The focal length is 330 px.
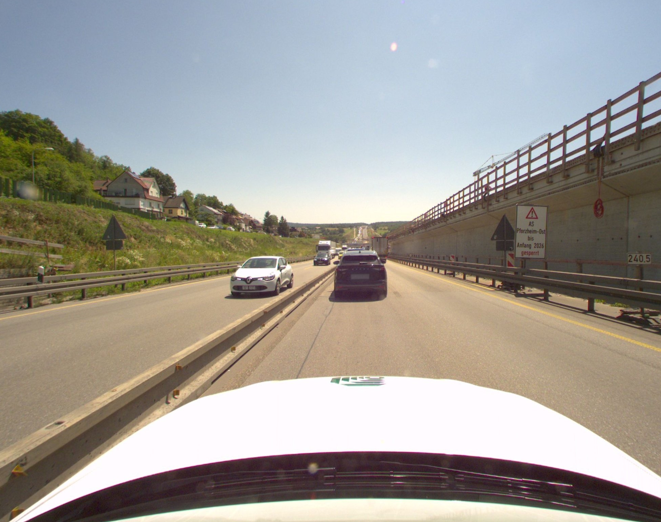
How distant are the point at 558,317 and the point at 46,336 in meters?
10.6

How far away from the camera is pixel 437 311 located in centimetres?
816

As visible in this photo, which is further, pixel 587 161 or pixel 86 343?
pixel 587 161

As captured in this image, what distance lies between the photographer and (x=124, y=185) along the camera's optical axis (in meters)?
82.9

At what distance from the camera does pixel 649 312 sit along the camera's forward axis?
7.10 m

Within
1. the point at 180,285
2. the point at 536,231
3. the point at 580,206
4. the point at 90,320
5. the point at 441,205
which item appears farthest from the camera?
the point at 441,205

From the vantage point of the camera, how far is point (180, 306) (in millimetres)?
10257

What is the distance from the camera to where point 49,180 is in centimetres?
4355

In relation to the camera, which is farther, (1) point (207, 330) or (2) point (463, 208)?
(2) point (463, 208)

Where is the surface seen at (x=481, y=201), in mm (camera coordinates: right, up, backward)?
(10385, 4028, -21678)

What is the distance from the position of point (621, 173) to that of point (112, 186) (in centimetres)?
9646

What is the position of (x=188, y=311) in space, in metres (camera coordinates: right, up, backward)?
(-3.79, -1.35, -9.27)

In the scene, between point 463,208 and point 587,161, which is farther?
point 463,208

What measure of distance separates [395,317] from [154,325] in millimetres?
5313

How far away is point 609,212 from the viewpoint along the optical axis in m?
11.5

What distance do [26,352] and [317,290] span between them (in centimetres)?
908

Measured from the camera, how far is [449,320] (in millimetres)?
7168

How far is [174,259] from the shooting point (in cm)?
2383

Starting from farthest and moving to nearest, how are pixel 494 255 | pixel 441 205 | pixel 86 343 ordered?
pixel 441 205 → pixel 494 255 → pixel 86 343

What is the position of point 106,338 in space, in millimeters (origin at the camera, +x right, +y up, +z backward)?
(-4106, -1401, -6474)

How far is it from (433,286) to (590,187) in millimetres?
6840

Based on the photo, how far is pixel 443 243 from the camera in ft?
118

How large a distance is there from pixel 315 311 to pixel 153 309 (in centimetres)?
473
